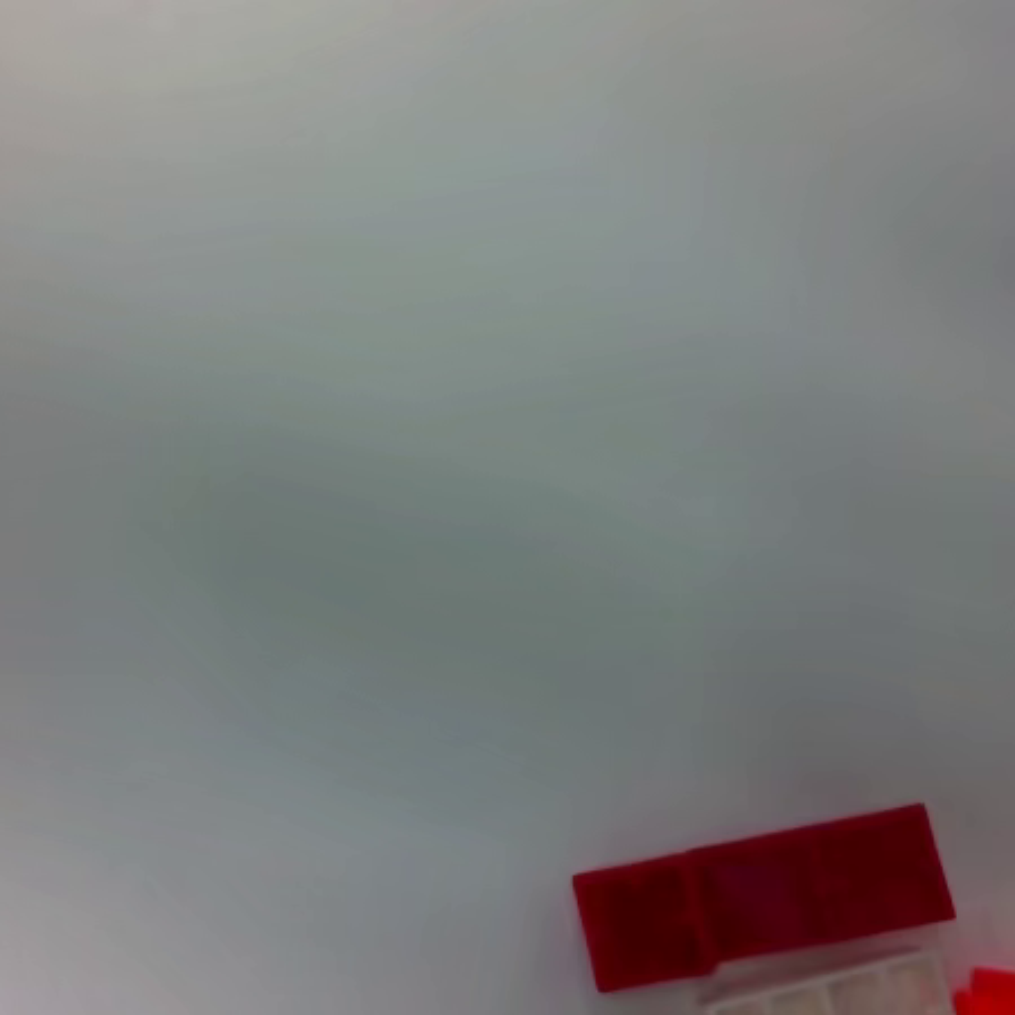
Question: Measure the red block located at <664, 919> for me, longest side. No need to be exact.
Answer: 0.05 metres

